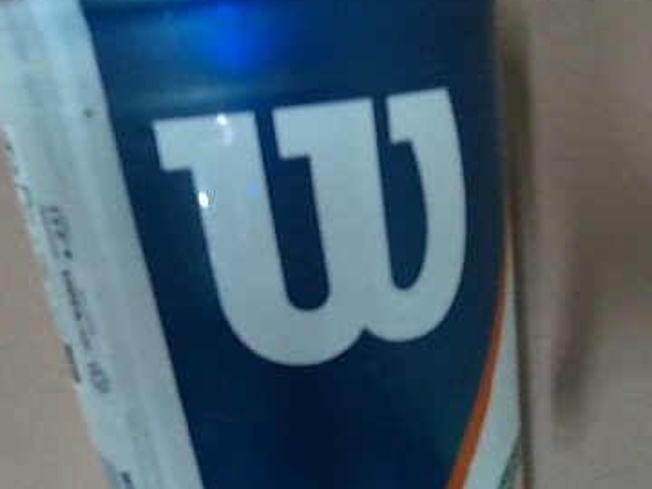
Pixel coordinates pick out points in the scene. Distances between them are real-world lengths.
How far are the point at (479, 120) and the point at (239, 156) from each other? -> 3.2 centimeters
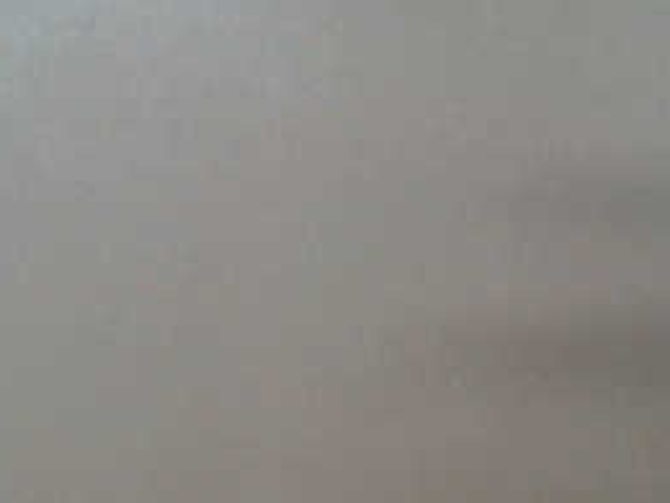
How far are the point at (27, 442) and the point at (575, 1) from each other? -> 43.2 centimeters
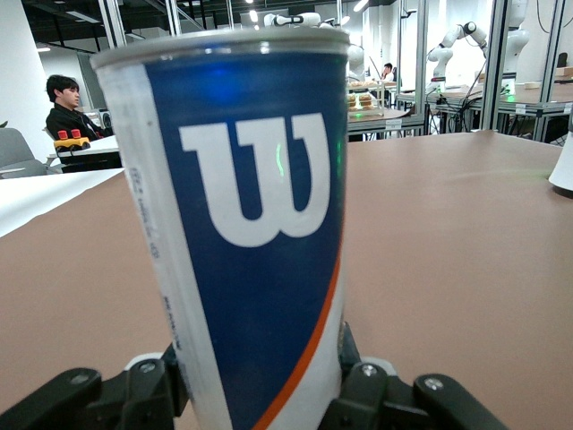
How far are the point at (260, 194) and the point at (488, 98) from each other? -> 132.9 centimeters
